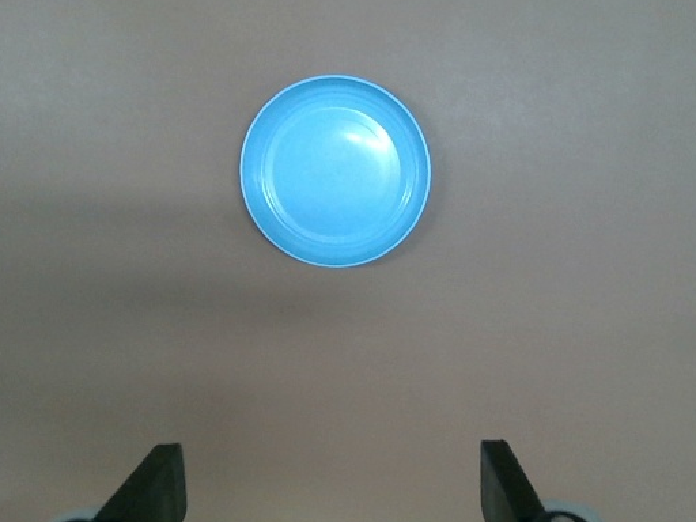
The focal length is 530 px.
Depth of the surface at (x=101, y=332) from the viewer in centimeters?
62.5 centimetres
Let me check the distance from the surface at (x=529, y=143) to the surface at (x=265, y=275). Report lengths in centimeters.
32.1 centimetres
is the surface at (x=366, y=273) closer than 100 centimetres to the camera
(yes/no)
yes
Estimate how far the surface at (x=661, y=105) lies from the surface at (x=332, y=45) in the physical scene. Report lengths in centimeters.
34.8 centimetres
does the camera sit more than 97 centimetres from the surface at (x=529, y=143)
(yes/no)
no
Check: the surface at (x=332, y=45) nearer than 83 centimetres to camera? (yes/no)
yes
